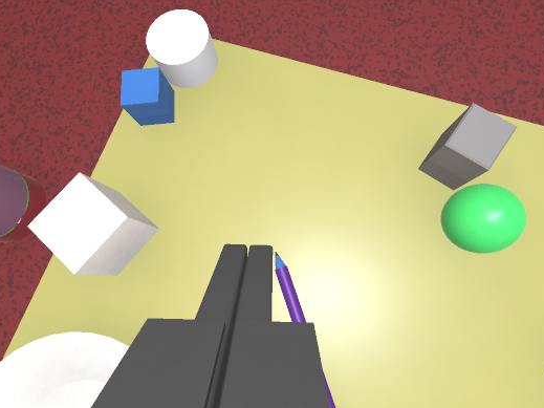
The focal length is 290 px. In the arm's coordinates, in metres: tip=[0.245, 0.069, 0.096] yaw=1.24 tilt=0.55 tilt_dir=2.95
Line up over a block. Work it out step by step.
Block: at (92, 228)
Spot straight below the gripper: (264, 267)
Offset right in the picture ≈ -0.098 m
Offset up in the picture ≈ 0.019 m
Picture right, in the arm's axes = (cos(yaw), sin(yaw)) = (cos(1.24), sin(1.24)) = (0.325, 0.946)
Picture up, in the arm's axes = (-sin(yaw), cos(yaw)) = (-0.946, 0.325)
Move = offset right * picture right + offset up * picture up = -0.098 * (0.325, 0.946) + 0.019 * (-0.946, 0.325) = (-0.050, -0.087) m
Target = tip + move = (0.245, 0.069) + (-0.050, -0.087) = (0.195, -0.018) m
Length of the move = sqrt((-0.050)^2 + (-0.087)^2) = 0.100 m
Lined up to begin with (within 0.02 m)? 0.100 >= 0.02, so no
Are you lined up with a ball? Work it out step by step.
Ball: at (483, 218)
Spot straight below the gripper: (264, 267)
Offset right in the picture ≈ 0.125 m
Offset up in the picture ≈ 0.028 m
Picture right, in the arm's axes = (cos(yaw), sin(yaw)) = (cos(1.24), sin(1.24)) = (0.325, 0.946)
Picture up, in the arm's axes = (-sin(yaw), cos(yaw)) = (-0.946, 0.325)
Move = offset right * picture right + offset up * picture up = 0.125 * (0.325, 0.946) + 0.028 * (-0.946, 0.325) = (0.014, 0.127) m
Target = tip + move = (0.245, 0.069) + (0.014, 0.127) = (0.259, 0.196) m
Length of the move = sqrt(0.014^2 + 0.127^2) = 0.128 m
Lined up (within 0.02 m)? 0.128 >= 0.02, so no
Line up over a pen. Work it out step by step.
Pen: at (299, 316)
Spot straight below the gripper: (264, 267)
Offset right in the picture ≈ 0.024 m
Offset up in the picture ≈ -0.031 m
Picture right, in the arm's axes = (cos(yaw), sin(yaw)) = (cos(1.24), sin(1.24)) = (0.325, 0.946)
Picture up, in the arm's axes = (-sin(yaw), cos(yaw)) = (-0.946, 0.325)
Move = offset right * picture right + offset up * picture up = 0.024 * (0.325, 0.946) + (-0.031) * (-0.946, 0.325) = (0.037, 0.013) m
Target = tip + move = (0.245, 0.069) + (0.037, 0.013) = (0.282, 0.082) m
Length of the move = sqrt(0.037^2 + 0.013^2) = 0.039 m
Lined up to begin with (within 0.02 m)? 0.039 >= 0.02, so no
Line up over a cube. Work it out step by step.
Cube: at (148, 97)
Spot straight below the gripper: (264, 267)
Offset right in the picture ≈ -0.083 m
Offset up in the picture ≈ 0.115 m
Picture right, in the arm's axes = (cos(yaw), sin(yaw)) = (cos(1.24), sin(1.24)) = (0.325, 0.946)
Picture up, in the arm's axes = (-sin(yaw), cos(yaw)) = (-0.946, 0.325)
Move = offset right * picture right + offset up * picture up = -0.083 * (0.325, 0.946) + 0.115 * (-0.946, 0.325) = (-0.136, -0.041) m
Target = tip + move = (0.245, 0.069) + (-0.136, -0.041) = (0.109, 0.028) m
Length of the move = sqrt((-0.136)^2 + (-0.041)^2) = 0.142 m
Lined up to begin with (within 0.02 m)? 0.142 >= 0.02, so no
